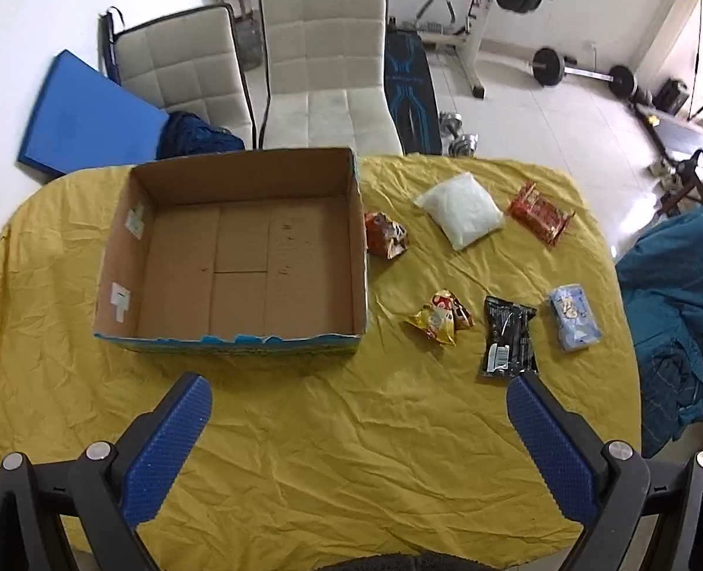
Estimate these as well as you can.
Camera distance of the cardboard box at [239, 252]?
The cardboard box at [239, 252] appears at a camera distance of 0.514 m.
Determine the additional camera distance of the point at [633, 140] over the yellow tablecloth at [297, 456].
The offset in depth of the point at [633, 140] relative to the yellow tablecloth at [297, 456] is 1.339 m.
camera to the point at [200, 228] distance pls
In camera coordinates, the point at [200, 228] has a depth of 0.523 m.
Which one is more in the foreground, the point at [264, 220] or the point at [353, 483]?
When the point at [264, 220] and the point at [353, 483] are compared by distance to the camera, the closer is the point at [353, 483].
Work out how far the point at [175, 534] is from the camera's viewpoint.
By my estimate, the point at [175, 534] is 0.361 m from the camera.
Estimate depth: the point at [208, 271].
Looking through the camera, the point at [208, 271] is about 0.501 m away.
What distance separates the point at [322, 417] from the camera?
Along the camera's viewing axis, the point at [322, 417] is 0.436 m out.
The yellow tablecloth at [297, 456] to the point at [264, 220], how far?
The point at [264, 220] lies at a distance from the yellow tablecloth at [297, 456] of about 0.343 m.
